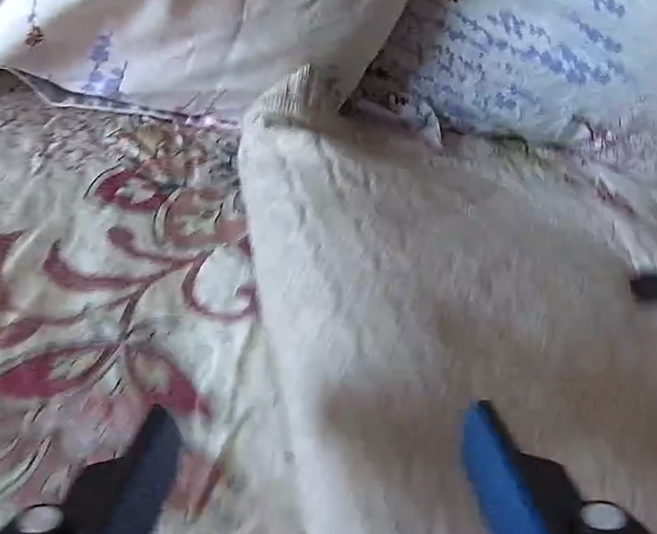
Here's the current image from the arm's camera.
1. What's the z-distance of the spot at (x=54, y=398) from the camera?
165 mm, roughly.
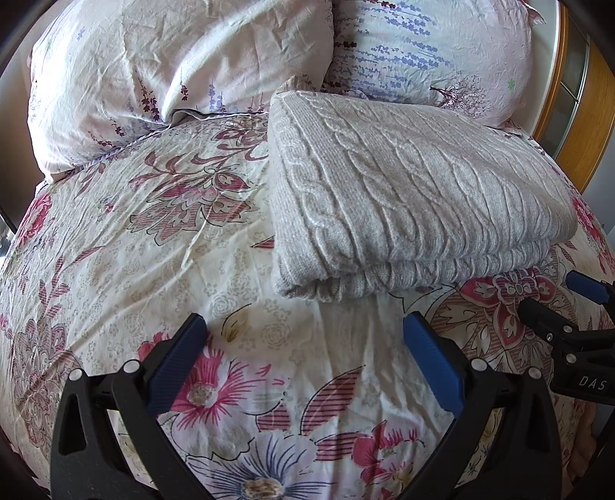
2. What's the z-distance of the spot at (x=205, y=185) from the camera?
188 mm, roughly.
